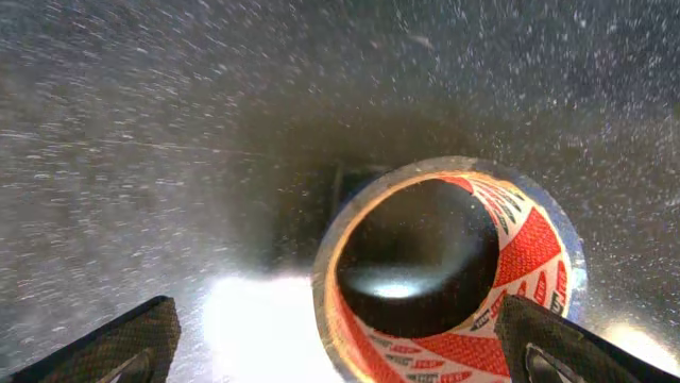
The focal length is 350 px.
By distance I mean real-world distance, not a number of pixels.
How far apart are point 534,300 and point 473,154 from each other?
2.64 inches

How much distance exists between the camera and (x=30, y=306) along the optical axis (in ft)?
0.55

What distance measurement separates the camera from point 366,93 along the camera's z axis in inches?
6.36

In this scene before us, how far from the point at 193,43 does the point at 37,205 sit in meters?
0.11

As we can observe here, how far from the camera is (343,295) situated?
0.528ft

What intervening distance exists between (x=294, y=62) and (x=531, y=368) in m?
0.15

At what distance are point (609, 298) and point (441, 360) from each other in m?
0.09

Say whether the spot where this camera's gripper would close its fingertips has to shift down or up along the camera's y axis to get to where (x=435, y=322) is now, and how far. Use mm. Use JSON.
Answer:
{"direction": "down", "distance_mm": 28}

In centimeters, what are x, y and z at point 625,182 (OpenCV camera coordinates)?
(13.2, -0.6, 15.8)

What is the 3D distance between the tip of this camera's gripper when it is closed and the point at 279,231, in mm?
71

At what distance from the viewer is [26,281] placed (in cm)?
16.8

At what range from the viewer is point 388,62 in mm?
161

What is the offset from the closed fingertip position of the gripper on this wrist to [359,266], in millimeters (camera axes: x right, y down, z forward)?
(10, 2, 61)

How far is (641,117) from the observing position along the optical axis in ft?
0.52

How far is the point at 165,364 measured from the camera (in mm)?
90

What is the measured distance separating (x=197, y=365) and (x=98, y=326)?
0.05m

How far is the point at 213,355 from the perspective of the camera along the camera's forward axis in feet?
0.54

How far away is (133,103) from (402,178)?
0.446ft

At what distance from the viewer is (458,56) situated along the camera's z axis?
16.0cm

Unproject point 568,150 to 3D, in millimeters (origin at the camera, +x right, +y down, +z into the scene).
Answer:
(106, -20, 159)

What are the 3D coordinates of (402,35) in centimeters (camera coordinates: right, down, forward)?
(3.0, -7.4, 16.1)

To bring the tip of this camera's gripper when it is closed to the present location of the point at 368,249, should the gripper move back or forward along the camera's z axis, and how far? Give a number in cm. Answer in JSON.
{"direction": "forward", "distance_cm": 6.0}
